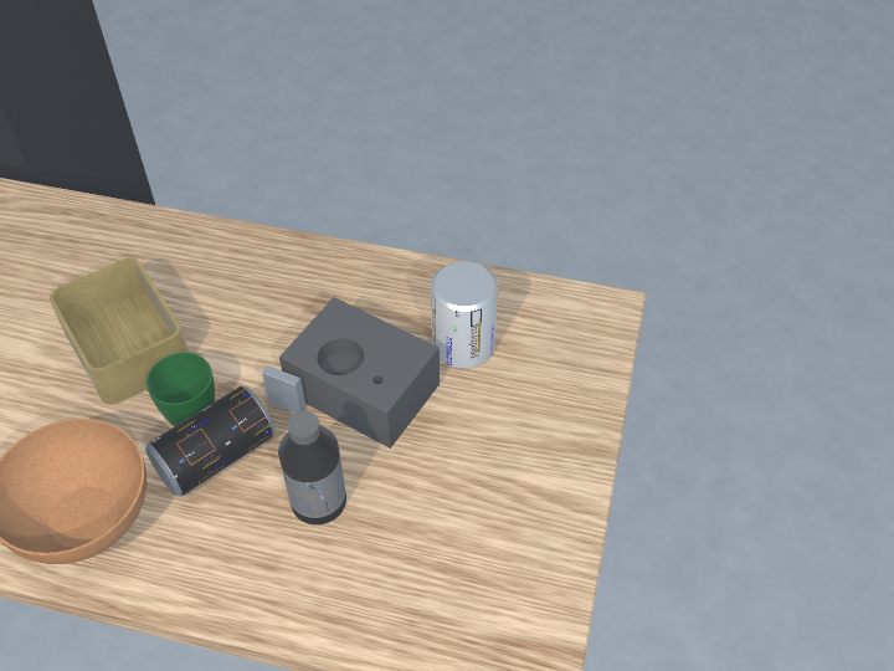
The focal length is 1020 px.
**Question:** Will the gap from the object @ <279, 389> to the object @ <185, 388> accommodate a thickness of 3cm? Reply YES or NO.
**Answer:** YES

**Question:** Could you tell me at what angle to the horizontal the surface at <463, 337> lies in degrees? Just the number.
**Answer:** 90

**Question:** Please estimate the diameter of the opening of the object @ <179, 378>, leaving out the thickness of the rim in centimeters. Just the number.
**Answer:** 7

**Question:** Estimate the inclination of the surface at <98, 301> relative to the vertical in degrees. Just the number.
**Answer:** 0

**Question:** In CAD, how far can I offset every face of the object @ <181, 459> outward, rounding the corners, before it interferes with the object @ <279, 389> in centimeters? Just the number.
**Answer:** 2

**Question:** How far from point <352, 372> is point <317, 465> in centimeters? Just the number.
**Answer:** 17

